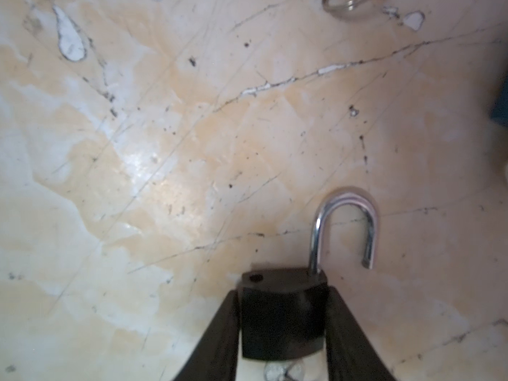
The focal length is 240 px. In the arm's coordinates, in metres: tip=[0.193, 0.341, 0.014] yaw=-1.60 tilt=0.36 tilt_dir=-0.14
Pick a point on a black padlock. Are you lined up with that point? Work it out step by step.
Black padlock: at (282, 316)
Going straight down, the gripper lands at: (276, 306)
Error right in the picture ≈ 0.002 m
Error up in the picture ≈ 0.004 m
Picture right, in the arm's axes = (cos(yaw), sin(yaw)) = (cos(-1.60), sin(-1.60)) = (-0.029, -1.000)
Picture up, in the arm's axes = (-sin(yaw), cos(yaw)) = (1.000, -0.029)
Move = error right * picture right + error up * picture up = 0.002 * (-0.029, -1.000) + 0.004 * (1.000, -0.029) = (0.004, -0.002) m
Goal = tip + move = (0.193, 0.341) + (0.004, -0.002) = (0.197, 0.339) m
Length of the move = sqrt(0.004^2 + (-0.002)^2) = 0.004 m
Lined up (within 0.02 m)? 0.004 < 0.02, so yes
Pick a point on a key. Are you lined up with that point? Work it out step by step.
Key: at (280, 372)
Going straight down, the gripper lands at: (276, 306)
Error right in the picture ≈ 0.002 m
Error up in the picture ≈ -0.032 m
Picture right, in the arm's axes = (cos(yaw), sin(yaw)) = (cos(-1.60), sin(-1.60)) = (-0.029, -1.000)
Picture up, in the arm's axes = (-sin(yaw), cos(yaw)) = (1.000, -0.029)
Move = error right * picture right + error up * picture up = 0.002 * (-0.029, -1.000) + (-0.032) * (1.000, -0.029) = (-0.032, -0.001) m
Goal = tip + move = (0.193, 0.341) + (-0.032, -0.001) = (0.161, 0.340) m
Length of the move = sqrt((-0.032)^2 + (-0.001)^2) = 0.032 m
Lined up (within 0.02 m)? 0.032 >= 0.02, so no
